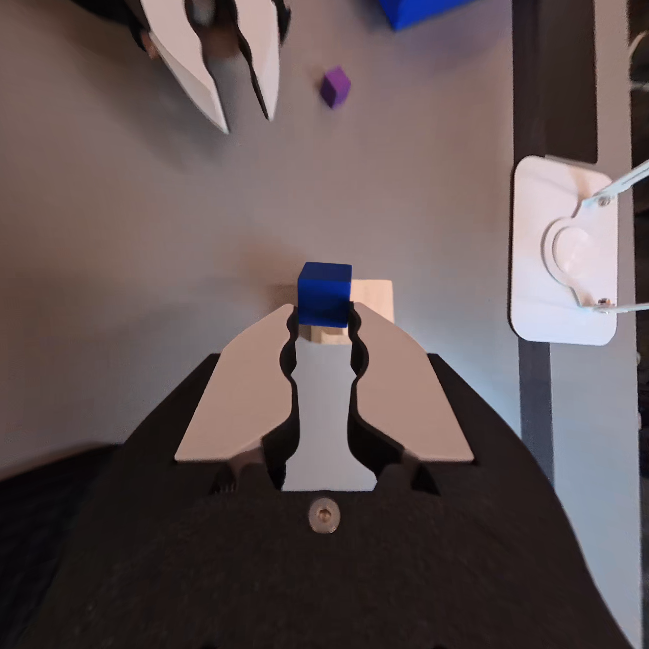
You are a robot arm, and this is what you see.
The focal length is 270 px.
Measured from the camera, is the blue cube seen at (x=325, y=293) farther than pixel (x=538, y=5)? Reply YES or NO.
NO.
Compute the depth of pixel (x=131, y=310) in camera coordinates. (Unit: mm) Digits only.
238
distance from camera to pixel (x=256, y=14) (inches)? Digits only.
6.3
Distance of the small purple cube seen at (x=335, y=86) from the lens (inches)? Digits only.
10.4
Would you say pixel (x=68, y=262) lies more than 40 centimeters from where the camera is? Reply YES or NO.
NO.
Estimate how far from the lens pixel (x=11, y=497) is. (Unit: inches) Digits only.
7.8
